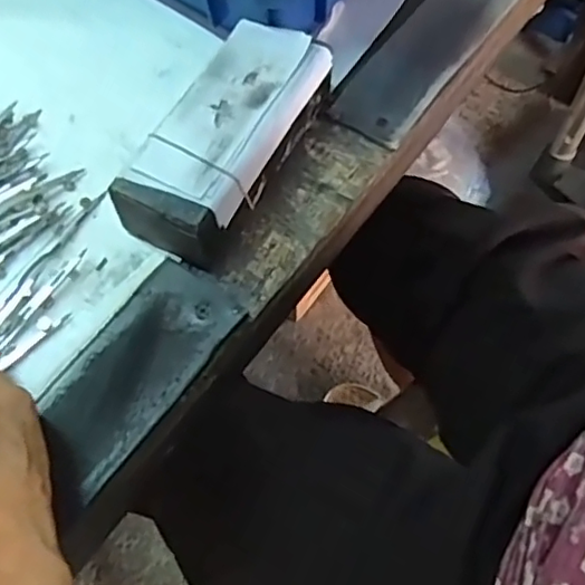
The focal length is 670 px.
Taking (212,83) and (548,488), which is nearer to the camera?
(548,488)

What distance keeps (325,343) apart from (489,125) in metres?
0.559

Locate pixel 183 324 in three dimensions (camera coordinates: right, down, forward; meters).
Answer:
(-0.057, 0.017, 0.349)

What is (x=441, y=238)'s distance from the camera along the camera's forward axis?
1.854 feet

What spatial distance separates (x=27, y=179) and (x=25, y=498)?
0.215 m

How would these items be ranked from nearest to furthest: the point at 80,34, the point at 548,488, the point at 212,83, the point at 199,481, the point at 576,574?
the point at 576,574 → the point at 548,488 → the point at 212,83 → the point at 199,481 → the point at 80,34

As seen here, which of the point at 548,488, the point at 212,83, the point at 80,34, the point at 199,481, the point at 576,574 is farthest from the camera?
the point at 80,34

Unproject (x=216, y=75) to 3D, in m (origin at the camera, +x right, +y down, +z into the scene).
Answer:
(-0.045, -0.128, 0.386)

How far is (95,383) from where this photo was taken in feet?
1.087

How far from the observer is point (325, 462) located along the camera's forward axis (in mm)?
442

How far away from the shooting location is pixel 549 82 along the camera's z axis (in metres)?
1.312

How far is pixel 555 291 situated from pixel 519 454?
0.133m

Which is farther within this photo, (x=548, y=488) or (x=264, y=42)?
(x=264, y=42)

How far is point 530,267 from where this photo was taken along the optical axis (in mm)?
500

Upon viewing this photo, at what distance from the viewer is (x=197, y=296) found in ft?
1.170

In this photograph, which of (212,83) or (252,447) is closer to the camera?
(212,83)

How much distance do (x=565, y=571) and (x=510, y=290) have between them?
221 millimetres

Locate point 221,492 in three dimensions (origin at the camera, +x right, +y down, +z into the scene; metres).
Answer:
(-0.046, 0.128, 0.433)

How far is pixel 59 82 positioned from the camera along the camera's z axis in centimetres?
44.9

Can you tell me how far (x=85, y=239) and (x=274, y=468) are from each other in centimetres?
19.0

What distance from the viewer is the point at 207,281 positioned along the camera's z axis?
0.364m

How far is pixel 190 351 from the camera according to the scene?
13.44 inches

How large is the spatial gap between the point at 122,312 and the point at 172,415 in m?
0.062
